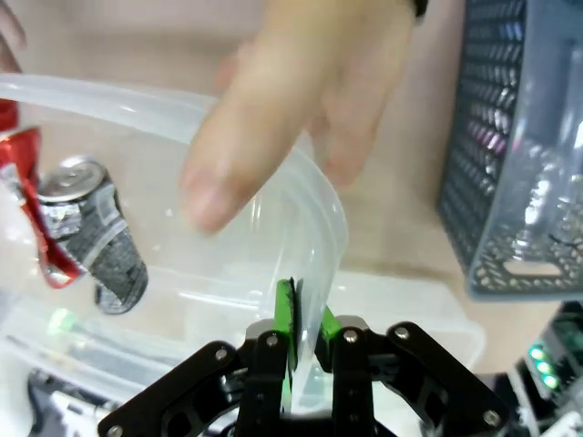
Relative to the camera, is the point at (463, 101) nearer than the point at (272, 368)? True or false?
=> false
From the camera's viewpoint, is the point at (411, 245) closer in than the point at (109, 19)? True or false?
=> false
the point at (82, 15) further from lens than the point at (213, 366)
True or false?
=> true
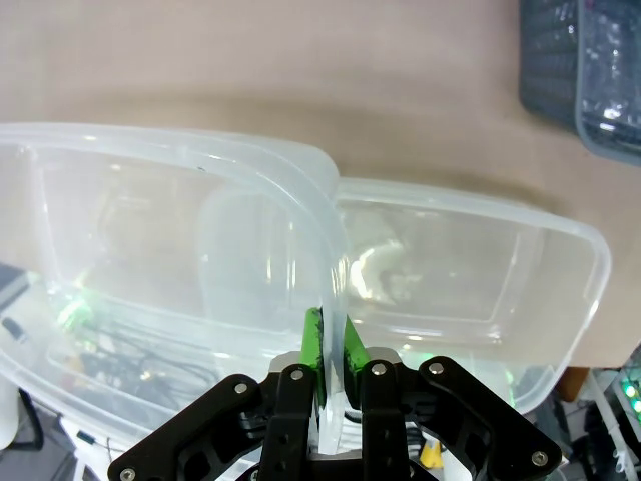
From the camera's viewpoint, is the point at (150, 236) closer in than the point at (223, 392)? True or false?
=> false
